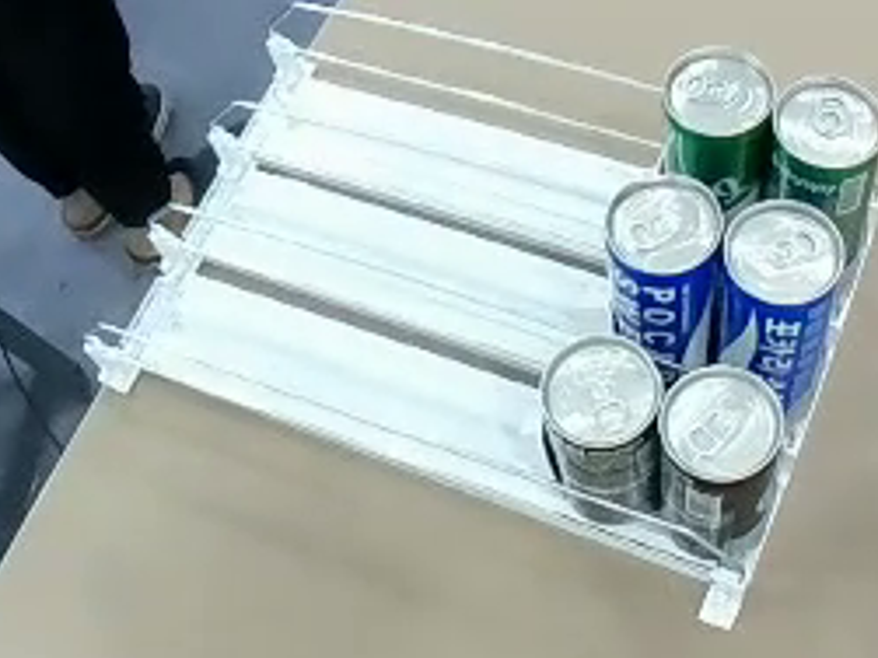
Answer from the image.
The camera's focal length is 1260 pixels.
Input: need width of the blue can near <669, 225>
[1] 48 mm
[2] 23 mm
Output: 1
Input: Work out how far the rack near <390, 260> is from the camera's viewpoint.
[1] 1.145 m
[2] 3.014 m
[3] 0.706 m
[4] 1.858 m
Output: 3
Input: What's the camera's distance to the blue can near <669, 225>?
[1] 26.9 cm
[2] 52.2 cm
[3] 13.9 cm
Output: 2
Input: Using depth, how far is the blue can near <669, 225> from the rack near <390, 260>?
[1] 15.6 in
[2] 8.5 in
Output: 2
